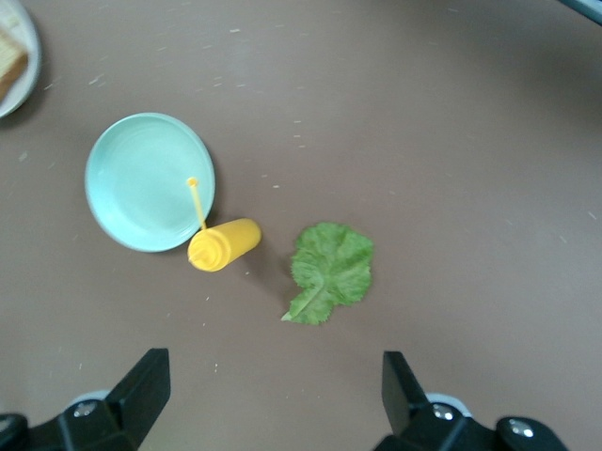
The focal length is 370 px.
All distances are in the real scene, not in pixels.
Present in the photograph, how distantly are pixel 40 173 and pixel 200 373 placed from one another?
1.343 feet

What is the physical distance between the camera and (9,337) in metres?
0.62

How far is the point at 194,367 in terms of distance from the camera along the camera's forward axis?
22.63 inches

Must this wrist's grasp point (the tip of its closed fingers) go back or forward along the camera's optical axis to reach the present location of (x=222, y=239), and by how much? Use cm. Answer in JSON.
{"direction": "forward", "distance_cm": 23.5}

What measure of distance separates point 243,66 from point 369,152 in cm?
21.6

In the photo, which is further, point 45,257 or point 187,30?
point 45,257

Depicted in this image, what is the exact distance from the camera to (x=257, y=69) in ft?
1.68

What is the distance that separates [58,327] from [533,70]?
0.81 m

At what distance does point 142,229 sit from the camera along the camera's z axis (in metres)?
0.55

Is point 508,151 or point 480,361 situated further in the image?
point 480,361

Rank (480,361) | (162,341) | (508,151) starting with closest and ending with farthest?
1. (508,151)
2. (480,361)
3. (162,341)

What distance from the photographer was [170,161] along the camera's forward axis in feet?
1.76

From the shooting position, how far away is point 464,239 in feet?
1.63

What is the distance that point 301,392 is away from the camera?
0.55 meters

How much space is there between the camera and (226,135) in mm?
527

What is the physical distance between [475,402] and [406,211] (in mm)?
293

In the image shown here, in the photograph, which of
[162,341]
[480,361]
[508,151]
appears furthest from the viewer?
[162,341]

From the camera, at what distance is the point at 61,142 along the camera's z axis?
1.855 ft

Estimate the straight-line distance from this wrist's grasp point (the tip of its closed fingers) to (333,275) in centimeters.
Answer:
35.7

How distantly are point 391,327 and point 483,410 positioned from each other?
177mm

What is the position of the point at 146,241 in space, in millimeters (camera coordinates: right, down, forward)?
(-235, 21, 543)

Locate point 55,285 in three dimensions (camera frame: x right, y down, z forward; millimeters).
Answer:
(-408, 96, 594)

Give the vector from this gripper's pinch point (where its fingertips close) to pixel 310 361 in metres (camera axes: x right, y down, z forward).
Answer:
(0.022, 0.142, 0.383)

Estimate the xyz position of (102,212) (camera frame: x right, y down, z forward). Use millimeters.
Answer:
(-303, -22, 544)

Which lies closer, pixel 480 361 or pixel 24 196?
pixel 480 361

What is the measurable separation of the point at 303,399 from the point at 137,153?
0.45m

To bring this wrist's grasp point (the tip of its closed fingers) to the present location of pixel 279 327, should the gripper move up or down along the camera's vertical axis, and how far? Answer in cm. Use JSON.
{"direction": "down", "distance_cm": 9.1}
